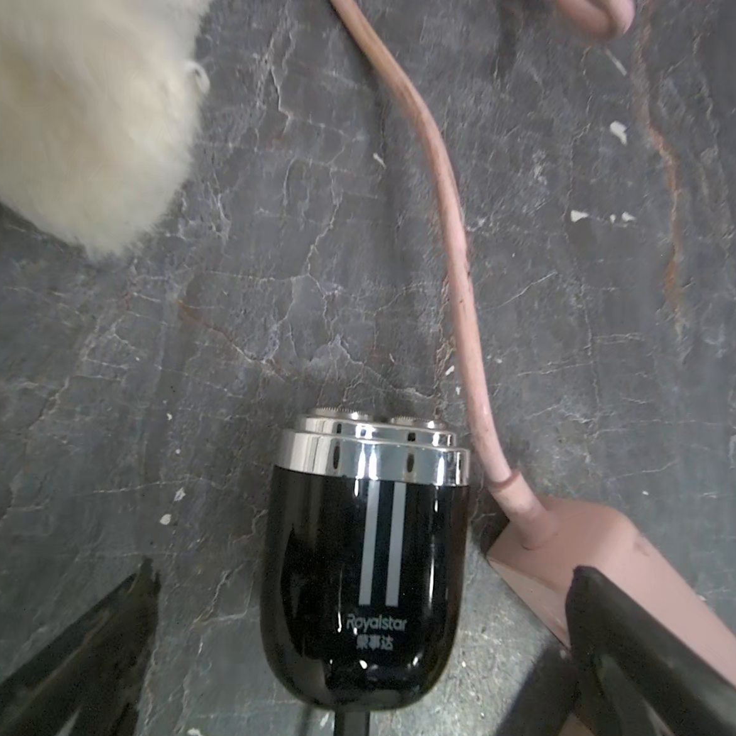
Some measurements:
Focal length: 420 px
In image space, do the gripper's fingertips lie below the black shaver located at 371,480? yep
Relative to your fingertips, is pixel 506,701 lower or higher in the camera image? lower
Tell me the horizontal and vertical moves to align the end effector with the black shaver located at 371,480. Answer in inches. right 0.1, up 0.8
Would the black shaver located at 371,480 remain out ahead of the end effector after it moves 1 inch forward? nope
